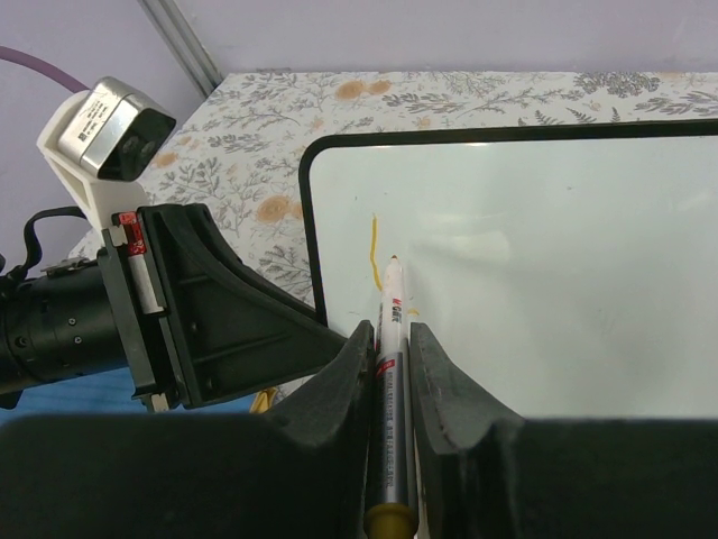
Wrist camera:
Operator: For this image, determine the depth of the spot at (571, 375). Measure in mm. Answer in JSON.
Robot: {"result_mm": 208}
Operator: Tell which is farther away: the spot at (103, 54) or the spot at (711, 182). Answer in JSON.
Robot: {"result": "spot at (103, 54)"}
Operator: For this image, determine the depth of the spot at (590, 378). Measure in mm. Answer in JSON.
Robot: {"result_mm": 203}
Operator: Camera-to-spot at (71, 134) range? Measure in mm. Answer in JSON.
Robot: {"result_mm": 219}
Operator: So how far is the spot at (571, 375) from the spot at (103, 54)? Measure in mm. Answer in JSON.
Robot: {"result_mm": 685}
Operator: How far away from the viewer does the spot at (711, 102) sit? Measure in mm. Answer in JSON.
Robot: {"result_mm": 414}
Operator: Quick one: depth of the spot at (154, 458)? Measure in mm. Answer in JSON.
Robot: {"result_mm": 33}
